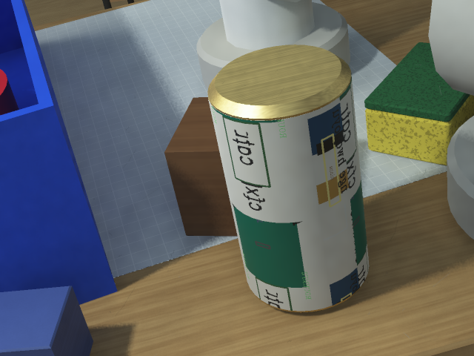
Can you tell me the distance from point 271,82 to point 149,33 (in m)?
0.412

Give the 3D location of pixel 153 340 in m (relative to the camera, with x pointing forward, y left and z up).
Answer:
(0.394, 0.043, -0.083)

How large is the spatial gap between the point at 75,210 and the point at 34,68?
78 mm

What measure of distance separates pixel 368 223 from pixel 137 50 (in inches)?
13.30

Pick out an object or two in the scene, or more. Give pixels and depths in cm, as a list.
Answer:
- can (293, 174): 33.9 cm

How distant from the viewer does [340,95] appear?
0.331 m

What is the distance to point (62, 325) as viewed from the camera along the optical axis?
360 millimetres

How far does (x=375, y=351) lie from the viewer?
36.4 centimetres

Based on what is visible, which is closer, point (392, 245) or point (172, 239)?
point (392, 245)

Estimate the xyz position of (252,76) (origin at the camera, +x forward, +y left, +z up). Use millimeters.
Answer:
(349, -7, 46)

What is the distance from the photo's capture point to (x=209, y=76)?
0.589m

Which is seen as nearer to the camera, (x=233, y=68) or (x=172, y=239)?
(x=233, y=68)

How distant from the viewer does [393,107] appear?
0.471 m

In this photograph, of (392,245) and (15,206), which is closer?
(15,206)

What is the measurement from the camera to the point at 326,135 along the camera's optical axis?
0.334 meters

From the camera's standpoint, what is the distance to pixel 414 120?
1.533 ft

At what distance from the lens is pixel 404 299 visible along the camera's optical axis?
0.388 meters

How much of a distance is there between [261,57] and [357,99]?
0.691ft
